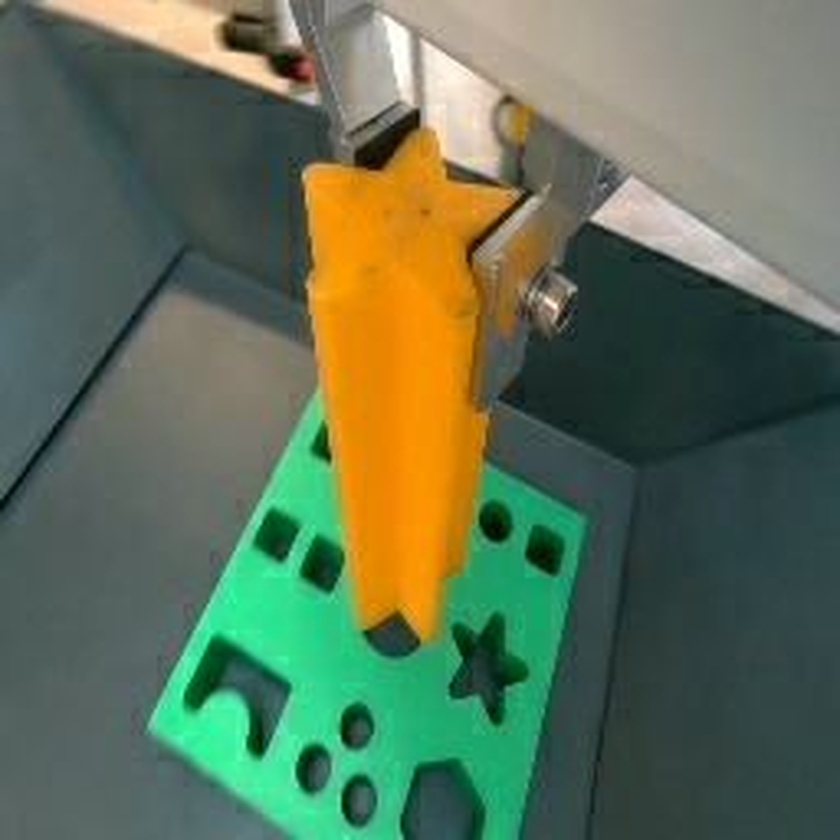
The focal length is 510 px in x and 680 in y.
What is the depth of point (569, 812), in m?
0.358
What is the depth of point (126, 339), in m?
0.499
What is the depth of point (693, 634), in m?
0.364
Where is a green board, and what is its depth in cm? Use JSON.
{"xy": [444, 710], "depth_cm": 33.5}
